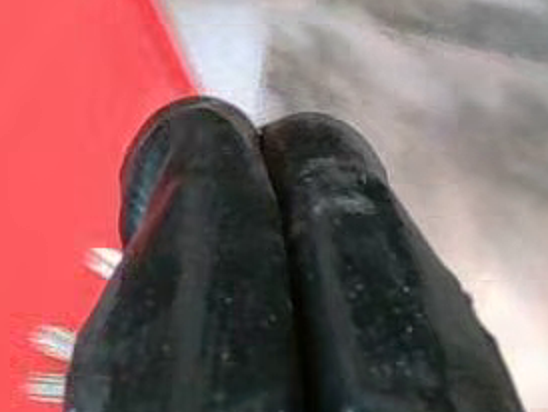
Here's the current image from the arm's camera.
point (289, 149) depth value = 0.084 metres.
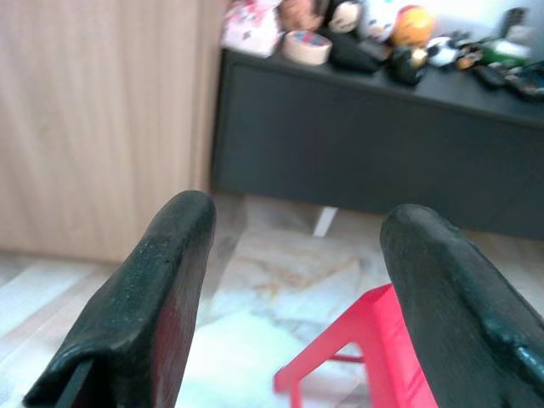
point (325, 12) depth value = 0.871 metres.
